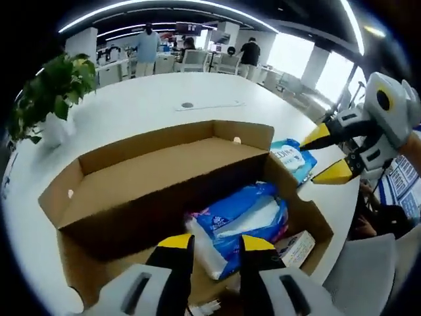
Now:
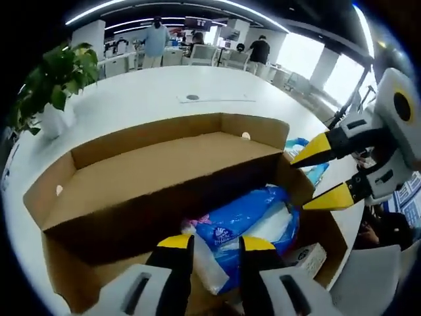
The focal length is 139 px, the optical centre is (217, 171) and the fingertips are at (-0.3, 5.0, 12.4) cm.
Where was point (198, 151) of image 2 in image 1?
[196, 155]
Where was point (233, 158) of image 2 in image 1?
[226, 160]
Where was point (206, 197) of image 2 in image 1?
[205, 192]
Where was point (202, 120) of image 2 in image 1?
[197, 127]
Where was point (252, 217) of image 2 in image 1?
[245, 207]
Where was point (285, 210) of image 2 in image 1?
[274, 202]
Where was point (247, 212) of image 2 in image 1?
[240, 204]
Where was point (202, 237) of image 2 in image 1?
[201, 226]
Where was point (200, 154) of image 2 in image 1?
[198, 157]
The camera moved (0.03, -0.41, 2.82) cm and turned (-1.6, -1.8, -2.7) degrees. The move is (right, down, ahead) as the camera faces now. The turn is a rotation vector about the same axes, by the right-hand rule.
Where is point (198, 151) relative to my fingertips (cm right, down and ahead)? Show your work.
Same point in image 1: (196, 155)
Lens distortion: small
Corrected for the turn = (196, 155) rotated by (1.6, 1.8, 2.7) degrees = (201, 150)
Parallax in x = 201 - 198 = 3 px, too small to triangulate
Estimated depth ≈ 16.4 cm
Right of the camera = (x - centre x) * depth / focal length = (198 - 217) * 16.4 / 139 = -2.2 cm
Down from the camera = (y - centre y) * depth / focal length = (151 - 171) * 16.4 / 139 = -2.4 cm
Offset = (right, down, depth) - fingertips = (-2.2, -2.4, 16.4) - (-0.3, 5.0, 12.4) = (-1.9, -7.4, 4.0) cm
Would the fingertips close on that exact spot? no
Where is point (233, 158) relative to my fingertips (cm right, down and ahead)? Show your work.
Same point in image 1: (226, 160)
Lens distortion: small
Corrected for the turn = (226, 160) rotated by (1.6, 1.8, 2.7) degrees = (231, 157)
Parallax in x = 231 - 233 = -2 px, too small to triangulate
Estimated depth ≈ 13.7 cm
Right of the camera = (x - centre x) * depth / focal length = (233 - 217) * 13.7 / 139 = 1.6 cm
Down from the camera = (y - centre y) * depth / focal length = (158 - 171) * 13.7 / 139 = -1.3 cm
Offset = (right, down, depth) - fingertips = (1.6, -1.3, 13.7) - (-0.3, 5.0, 12.4) = (1.9, -6.3, 1.3) cm
Would the fingertips close on that exact spot? no
